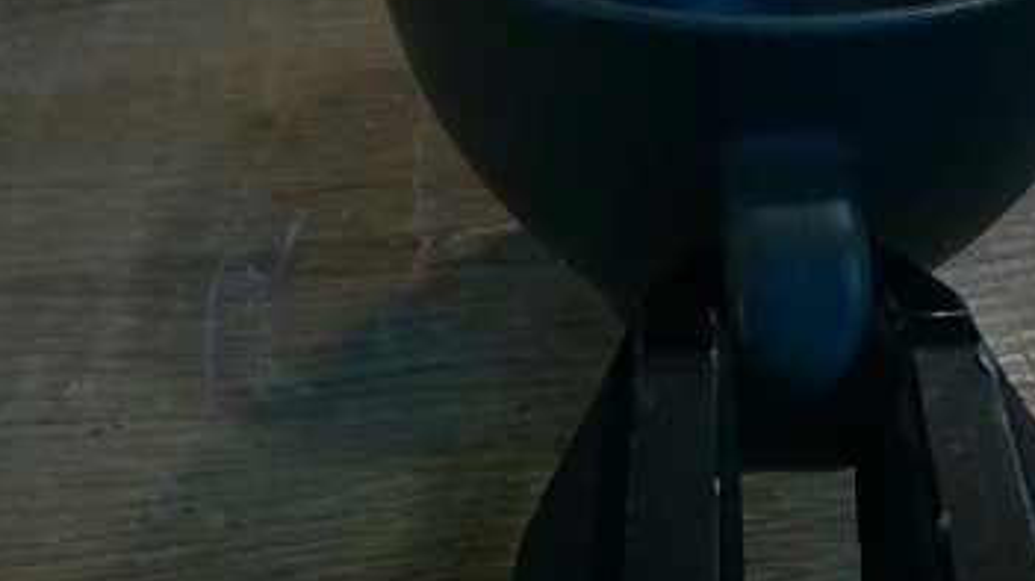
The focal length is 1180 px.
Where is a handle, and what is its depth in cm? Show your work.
Pixel: (797, 266)
Endpoints: (729, 294), (871, 294)
Size in the image = 871 - 729 = 142 px
Physical size: about 1.1 cm
Depth = focal length * physical size / size in the image = 1180 * 1.1 / 142 = 9.1 cm
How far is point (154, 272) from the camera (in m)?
0.185
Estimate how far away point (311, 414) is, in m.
0.161
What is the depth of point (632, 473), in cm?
7.4
